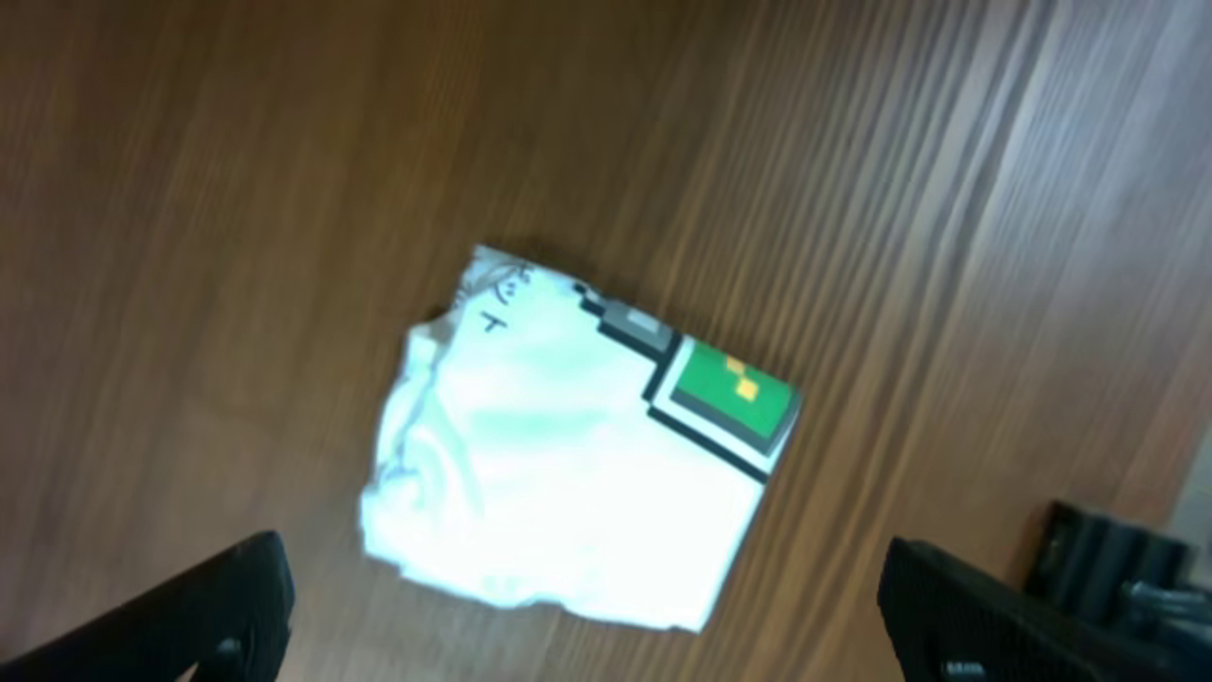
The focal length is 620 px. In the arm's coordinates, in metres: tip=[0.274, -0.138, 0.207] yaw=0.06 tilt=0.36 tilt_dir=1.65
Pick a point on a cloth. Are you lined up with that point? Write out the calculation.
Cloth: at (582, 436)
Where the gripper would land: (605, 387)
Gap right in the picture ~ -0.010 m
Gap up in the picture ~ -0.022 m
Picture right, in the arm's axes = (cos(yaw), sin(yaw)) = (cos(0.06), sin(0.06)) = (0.998, 0.060)
Picture up, in the arm's axes = (-sin(yaw), cos(yaw)) = (-0.060, 0.998)
Move = gap right * picture right + gap up * picture up = -0.010 * (0.998, 0.060) + (-0.022) * (-0.060, 0.998) = (-0.009, -0.023) m
Goal = tip + move = (0.274, -0.138) + (-0.009, -0.023) = (0.265, -0.161) m
Distance to move = sqrt((-0.009)**2 + (-0.023)**2) = 0.025 m
Lined up (within 0.02 m)? 0.025 >= 0.02, so no
